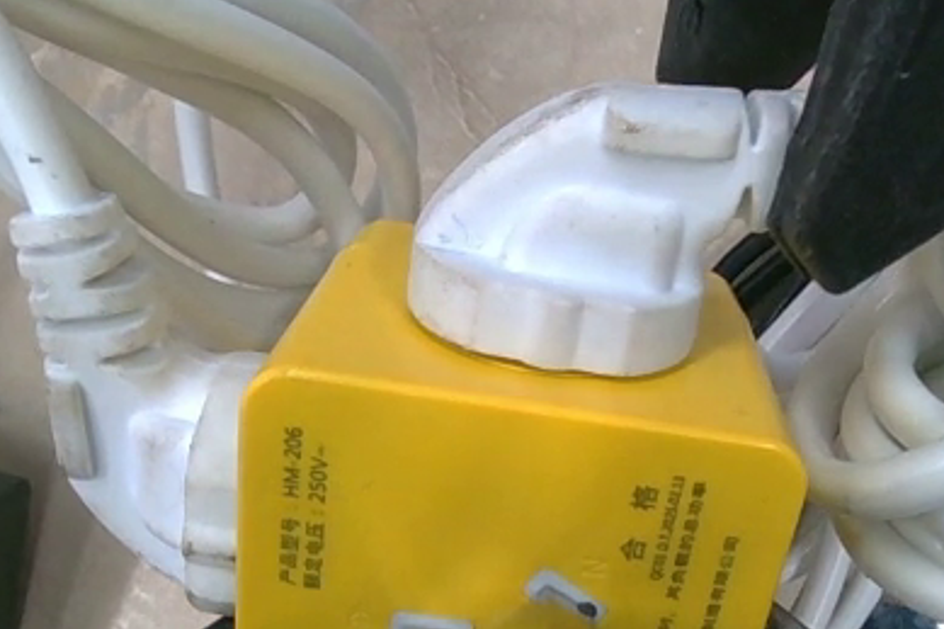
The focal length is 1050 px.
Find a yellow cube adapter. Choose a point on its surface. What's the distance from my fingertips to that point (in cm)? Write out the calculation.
Where the fingertips would meet: pixel (508, 615), depth ≈ 14.8 cm
Yellow cube adapter: pixel (515, 525), depth ≈ 11.0 cm
Forward = object depth − fingertip depth = 11.0 − 14.8 = -3.8 cm
Right of the fingertips ≈ 0.3 cm
Down from the fingertips ≈ -1.6 cm
Distance = √(forward² + right² + down²) = √((-3.8)² + 0.3² + (-1.6)²) = 4.1 cm
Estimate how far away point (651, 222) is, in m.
0.108
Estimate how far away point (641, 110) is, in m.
0.106
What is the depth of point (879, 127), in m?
0.096
